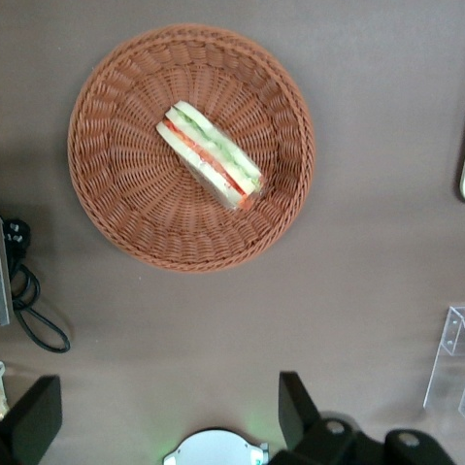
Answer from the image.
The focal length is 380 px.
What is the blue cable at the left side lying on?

The cable is black; it's on a grey surface.

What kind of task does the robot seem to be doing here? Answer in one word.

Pick-and-place

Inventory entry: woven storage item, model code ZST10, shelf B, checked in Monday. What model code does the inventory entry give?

ZST10

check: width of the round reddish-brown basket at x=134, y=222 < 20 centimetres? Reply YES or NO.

NO

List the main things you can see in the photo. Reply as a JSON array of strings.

["round woven basket", "sandwich", "black cable", "clear plastic object", "white rounded object", "black gripper parts", "grey surface"]

